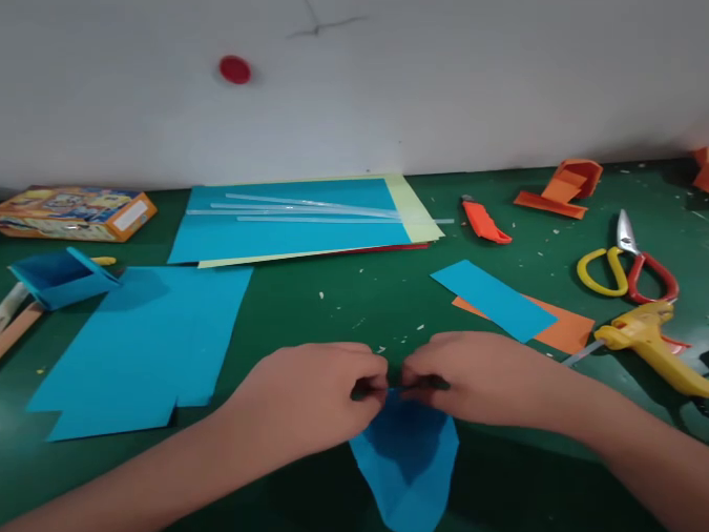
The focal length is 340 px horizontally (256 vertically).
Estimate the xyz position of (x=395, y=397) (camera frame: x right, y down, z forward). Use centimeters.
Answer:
(3.4, 14.2, 26.1)

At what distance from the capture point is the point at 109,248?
46.9cm

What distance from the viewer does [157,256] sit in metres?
0.44

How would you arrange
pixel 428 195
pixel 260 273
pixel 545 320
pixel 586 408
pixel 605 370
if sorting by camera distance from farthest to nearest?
1. pixel 428 195
2. pixel 260 273
3. pixel 545 320
4. pixel 605 370
5. pixel 586 408

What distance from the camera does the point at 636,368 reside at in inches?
11.45

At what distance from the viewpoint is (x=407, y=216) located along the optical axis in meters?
0.49

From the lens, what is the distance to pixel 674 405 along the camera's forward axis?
0.26 m

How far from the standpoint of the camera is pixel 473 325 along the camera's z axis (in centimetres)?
34.4

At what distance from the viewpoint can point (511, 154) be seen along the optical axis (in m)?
0.58

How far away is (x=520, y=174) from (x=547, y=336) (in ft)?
1.39

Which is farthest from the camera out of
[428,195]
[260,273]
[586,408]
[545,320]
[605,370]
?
[428,195]

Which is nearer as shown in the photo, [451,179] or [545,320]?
[545,320]

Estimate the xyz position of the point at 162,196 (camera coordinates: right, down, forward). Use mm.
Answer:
(-280, -133, 544)

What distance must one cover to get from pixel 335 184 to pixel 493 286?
13.02 inches

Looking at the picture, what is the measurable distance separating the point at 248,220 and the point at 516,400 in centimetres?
42.5

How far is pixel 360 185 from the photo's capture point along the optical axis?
0.55 m

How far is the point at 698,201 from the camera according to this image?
1.656ft

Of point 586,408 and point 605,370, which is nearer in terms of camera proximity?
point 586,408

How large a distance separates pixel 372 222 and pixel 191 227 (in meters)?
0.24

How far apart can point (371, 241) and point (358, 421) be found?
30.0cm

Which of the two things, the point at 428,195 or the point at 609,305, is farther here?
the point at 428,195

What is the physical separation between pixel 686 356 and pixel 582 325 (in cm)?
10.3

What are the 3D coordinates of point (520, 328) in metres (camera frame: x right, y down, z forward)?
(0.177, 0.088, 0.335)
